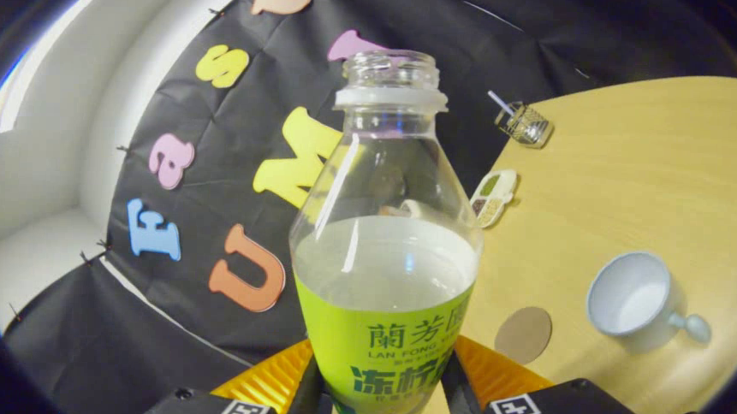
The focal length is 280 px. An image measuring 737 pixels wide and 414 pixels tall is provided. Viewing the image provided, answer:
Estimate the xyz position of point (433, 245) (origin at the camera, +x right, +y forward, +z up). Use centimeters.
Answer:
(1.8, 7.4, -1.2)

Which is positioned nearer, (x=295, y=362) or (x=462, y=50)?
(x=295, y=362)

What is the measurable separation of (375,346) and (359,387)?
3.2cm

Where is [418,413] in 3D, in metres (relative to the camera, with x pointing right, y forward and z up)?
(0.025, 0.106, -0.128)

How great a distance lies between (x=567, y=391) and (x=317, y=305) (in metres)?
0.09

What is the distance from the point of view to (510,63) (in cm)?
72.4

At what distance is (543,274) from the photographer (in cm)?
34.0

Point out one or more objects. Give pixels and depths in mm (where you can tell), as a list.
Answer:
- round brown coaster (523,334): 296 mm
- white cup (636,303)
- small glass (525,123)
- bottle (385,253): 72 mm
- worktop (649,168)
- little oval dish (492,197): 613 mm

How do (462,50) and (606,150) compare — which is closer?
(606,150)

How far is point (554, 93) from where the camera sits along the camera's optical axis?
72.4 centimetres

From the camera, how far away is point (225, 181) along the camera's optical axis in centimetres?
85.5

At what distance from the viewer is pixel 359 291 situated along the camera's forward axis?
0.230 ft

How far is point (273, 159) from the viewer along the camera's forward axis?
0.85 meters

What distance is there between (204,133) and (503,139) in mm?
1010

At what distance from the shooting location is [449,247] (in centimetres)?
7.5

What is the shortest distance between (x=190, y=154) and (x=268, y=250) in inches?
19.49

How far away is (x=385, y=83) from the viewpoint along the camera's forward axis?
74 millimetres

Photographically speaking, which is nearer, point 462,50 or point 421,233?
point 421,233
